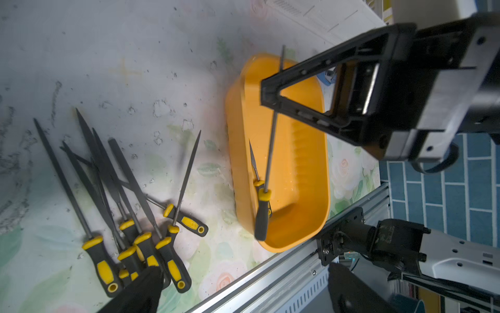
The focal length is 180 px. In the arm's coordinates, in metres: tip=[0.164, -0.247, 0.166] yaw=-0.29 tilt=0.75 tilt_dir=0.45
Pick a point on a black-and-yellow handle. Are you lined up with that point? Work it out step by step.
Black-and-yellow handle: pixel (106, 270)
Where the gripper would land if lowered straight down: (178, 209)
Offset right in the image ≈ -0.069 m
Offset up in the image ≈ -0.049 m
Image right, in the arm's axes = (cos(yaw), sin(yaw)) = (cos(-0.29), sin(-0.29)) = (0.958, -0.286)
Image up, in the arm's axes = (-sin(yaw), cos(yaw)) = (0.286, 0.958)
Move = offset right × image right + offset up × image up = -0.069 × (0.958, -0.286) + (-0.049) × (0.286, 0.958) = (-0.080, -0.027) m
Goal = tip + move = (0.164, -0.247) + (-0.080, -0.027) = (0.084, -0.274) m
Distance to move = √((-0.080)² + (-0.027)²) = 0.084 m
Lined up (within 0.02 m)? 0.084 ≥ 0.02, so no
